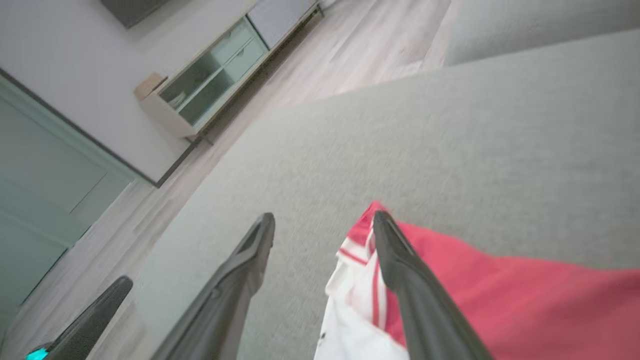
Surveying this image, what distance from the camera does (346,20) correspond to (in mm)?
2095

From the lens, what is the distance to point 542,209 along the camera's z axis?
0.493 feet

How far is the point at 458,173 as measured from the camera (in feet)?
0.647

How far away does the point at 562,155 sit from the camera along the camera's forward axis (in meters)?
0.162

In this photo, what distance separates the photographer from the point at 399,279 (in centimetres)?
7.7

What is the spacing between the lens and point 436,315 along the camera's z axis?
0.202 ft

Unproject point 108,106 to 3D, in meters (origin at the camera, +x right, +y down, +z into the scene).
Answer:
(-1.465, -0.647, 1.653)

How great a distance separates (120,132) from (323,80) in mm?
1479

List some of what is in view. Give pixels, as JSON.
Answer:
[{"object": "garment", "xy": [500, 300]}]

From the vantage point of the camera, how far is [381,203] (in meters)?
0.222

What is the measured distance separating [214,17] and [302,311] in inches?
102.48

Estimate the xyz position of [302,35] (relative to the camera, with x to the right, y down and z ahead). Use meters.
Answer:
(-0.195, -1.785, 2.647)

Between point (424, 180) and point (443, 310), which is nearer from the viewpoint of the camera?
point (443, 310)

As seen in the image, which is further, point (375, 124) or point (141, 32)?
point (141, 32)

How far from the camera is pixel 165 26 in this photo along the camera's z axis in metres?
1.800

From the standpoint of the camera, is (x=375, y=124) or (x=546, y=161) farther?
(x=375, y=124)

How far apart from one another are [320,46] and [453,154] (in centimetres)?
218.0

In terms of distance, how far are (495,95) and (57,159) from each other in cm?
266.7
